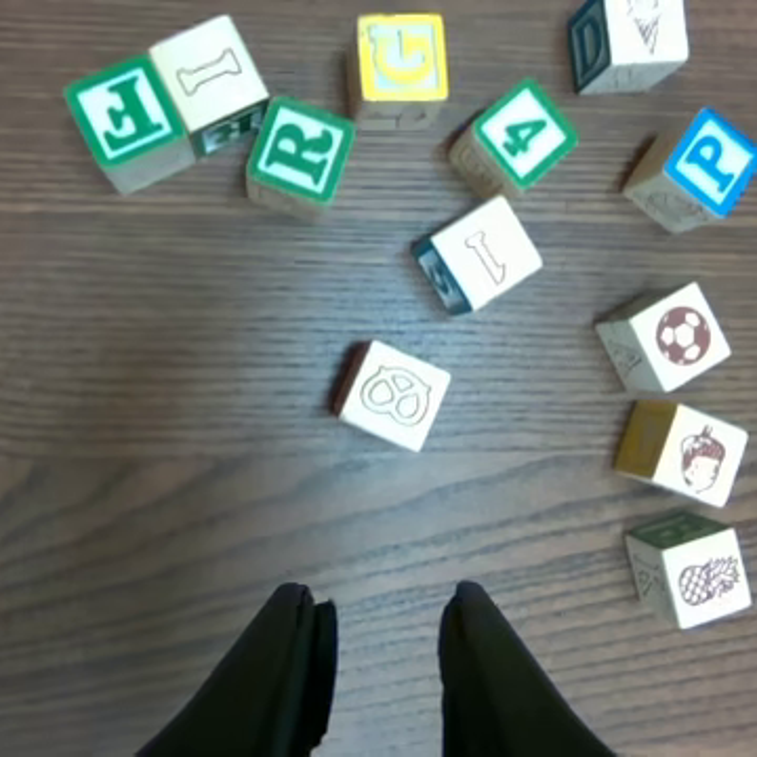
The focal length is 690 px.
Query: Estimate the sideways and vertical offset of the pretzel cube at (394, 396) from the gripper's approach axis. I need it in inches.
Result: Move the gripper 0.4 in to the right and 1.3 in down.
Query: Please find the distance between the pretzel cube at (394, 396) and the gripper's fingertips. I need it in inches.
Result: Around 5.4 in to the pretzel cube at (394, 396).
